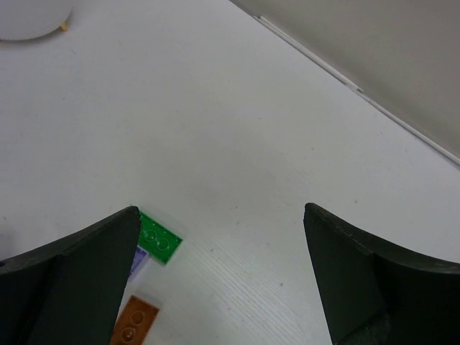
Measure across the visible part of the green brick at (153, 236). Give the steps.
Physical size ≈ 3.0 cm
Edge pixels: (145, 249), (161, 225)
Apparent size = sqrt((161 - 145)^2 + (249 - 225)^2) = 29 px
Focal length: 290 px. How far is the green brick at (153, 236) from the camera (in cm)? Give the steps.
Distance = focal length * physical size / apparent size = 290 * 3.0 / 29 = 30.0 cm
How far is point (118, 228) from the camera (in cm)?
12.0
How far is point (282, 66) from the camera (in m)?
0.459
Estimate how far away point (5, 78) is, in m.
0.362
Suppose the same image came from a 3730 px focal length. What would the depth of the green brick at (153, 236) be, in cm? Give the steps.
Distance = focal length * physical size / apparent size = 3730 * 3.0 / 29 = 385.9 cm
